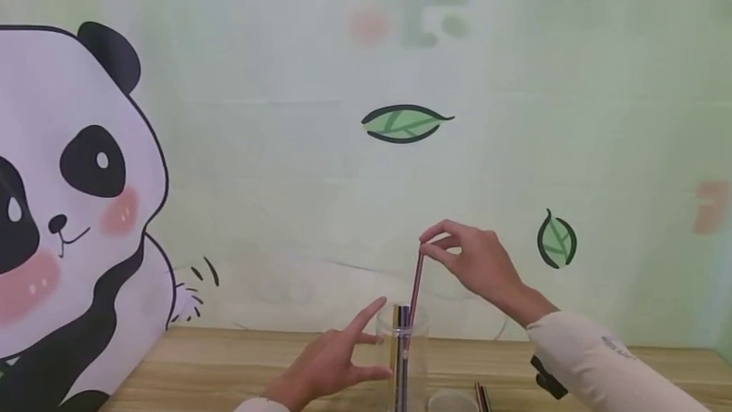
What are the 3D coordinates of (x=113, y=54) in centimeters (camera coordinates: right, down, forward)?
(-36.4, -24.3, 67.3)

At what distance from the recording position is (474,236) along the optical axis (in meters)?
0.569

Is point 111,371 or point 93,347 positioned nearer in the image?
point 93,347

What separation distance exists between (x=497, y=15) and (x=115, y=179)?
62.3 cm

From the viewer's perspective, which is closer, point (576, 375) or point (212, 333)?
point (576, 375)

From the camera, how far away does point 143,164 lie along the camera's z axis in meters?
0.759

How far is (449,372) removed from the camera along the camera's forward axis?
0.790 m

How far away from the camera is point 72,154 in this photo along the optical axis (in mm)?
610

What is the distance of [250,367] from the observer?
83.1cm

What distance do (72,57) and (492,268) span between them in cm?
59.1

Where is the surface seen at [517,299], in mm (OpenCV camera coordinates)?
(158, 109, 498)

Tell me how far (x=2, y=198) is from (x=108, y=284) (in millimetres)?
284

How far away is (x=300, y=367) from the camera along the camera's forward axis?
1.910ft

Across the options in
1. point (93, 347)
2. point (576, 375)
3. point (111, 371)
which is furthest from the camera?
point (111, 371)

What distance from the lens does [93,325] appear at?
0.669m

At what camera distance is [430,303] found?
897mm

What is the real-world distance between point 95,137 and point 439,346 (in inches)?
26.75

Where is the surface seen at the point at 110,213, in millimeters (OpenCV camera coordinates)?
(-380, 12, 705)

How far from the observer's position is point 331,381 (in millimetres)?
590

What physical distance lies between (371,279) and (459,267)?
13.16 inches

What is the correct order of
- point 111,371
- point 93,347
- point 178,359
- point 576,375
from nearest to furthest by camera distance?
point 576,375
point 93,347
point 111,371
point 178,359

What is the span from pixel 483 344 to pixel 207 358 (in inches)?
19.68

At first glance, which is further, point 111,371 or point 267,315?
point 267,315
